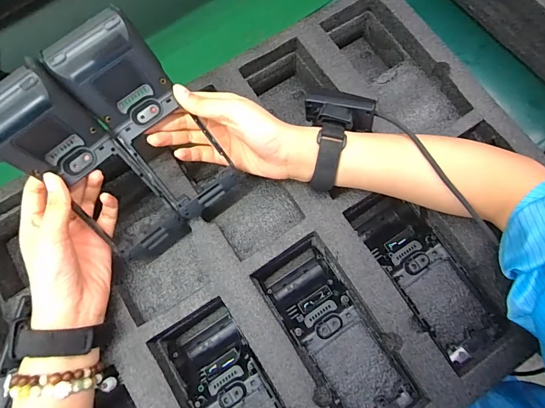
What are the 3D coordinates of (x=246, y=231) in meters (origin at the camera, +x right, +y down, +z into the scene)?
(-0.028, 0.030, 0.399)

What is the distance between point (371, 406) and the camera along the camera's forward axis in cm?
34.7

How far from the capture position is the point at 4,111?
0.280 m

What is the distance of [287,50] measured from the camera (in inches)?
17.32

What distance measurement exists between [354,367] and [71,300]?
0.268 metres

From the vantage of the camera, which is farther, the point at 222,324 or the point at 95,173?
the point at 222,324

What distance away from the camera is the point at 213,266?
36.6cm

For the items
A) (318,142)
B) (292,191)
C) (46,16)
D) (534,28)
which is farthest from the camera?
(46,16)

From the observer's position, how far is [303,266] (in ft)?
1.405

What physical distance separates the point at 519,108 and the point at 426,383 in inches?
15.85

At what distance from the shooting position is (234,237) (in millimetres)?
397

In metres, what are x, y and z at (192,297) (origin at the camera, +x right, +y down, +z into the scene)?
(-0.078, 0.093, 0.361)

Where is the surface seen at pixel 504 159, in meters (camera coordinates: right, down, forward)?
(0.220, -0.042, 0.329)

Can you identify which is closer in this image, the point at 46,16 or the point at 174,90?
the point at 174,90

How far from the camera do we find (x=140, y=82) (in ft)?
1.072

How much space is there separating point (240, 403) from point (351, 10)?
0.468m

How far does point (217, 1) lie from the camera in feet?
1.765

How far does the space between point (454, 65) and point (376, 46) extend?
0.390ft

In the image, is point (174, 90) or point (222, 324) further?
point (222, 324)

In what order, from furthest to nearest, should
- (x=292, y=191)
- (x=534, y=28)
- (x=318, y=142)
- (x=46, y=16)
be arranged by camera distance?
1. (x=46, y=16)
2. (x=534, y=28)
3. (x=292, y=191)
4. (x=318, y=142)

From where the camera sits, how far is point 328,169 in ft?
1.126

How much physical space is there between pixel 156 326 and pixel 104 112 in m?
0.205

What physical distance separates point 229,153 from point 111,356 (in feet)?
0.740
